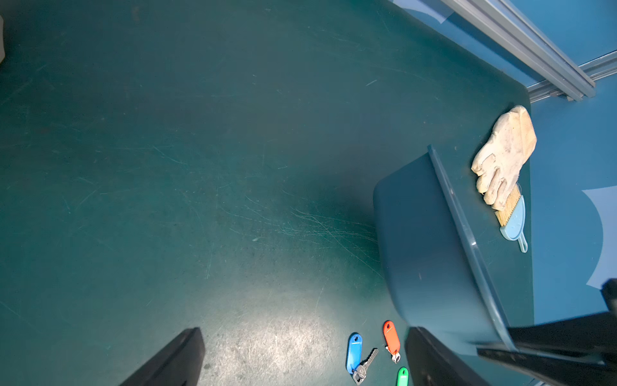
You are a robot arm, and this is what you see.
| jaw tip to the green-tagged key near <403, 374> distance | 13.6 in |
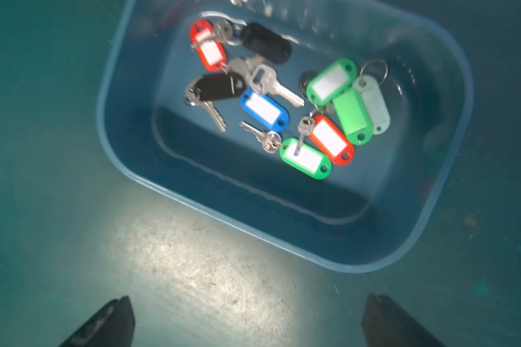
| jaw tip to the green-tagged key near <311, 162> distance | 6.7 in |
